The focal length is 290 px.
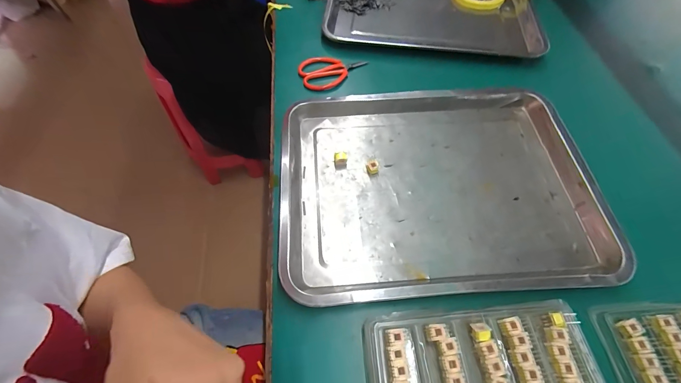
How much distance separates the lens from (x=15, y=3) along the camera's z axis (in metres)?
1.609

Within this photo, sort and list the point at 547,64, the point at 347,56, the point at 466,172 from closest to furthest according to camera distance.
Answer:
the point at 466,172, the point at 347,56, the point at 547,64

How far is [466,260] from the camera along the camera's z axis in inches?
13.04

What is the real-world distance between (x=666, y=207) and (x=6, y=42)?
9.534 feet

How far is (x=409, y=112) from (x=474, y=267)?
0.234 meters

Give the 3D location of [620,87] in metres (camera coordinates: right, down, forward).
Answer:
(0.546, -0.203, 0.563)

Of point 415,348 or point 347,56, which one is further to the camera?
point 347,56

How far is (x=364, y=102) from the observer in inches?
16.48

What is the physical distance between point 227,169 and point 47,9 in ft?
5.462

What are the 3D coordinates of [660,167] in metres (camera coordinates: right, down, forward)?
(0.611, -0.045, 0.551)

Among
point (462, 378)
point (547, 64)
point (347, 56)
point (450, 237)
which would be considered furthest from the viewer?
point (547, 64)

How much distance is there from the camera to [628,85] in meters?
0.522

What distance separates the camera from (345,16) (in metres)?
0.566

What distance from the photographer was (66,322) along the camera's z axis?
0.242 m

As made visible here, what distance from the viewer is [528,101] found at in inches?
16.79

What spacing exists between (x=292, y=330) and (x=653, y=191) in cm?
73.1

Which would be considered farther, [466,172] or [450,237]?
[466,172]

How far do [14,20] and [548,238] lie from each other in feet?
8.830

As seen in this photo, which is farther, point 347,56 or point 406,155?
point 347,56

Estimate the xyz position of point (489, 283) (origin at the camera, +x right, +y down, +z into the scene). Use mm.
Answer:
(152, 94, 294)

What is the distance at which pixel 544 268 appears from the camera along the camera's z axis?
0.327 m

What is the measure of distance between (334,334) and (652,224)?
0.695 m

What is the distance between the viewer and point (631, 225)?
0.599 metres
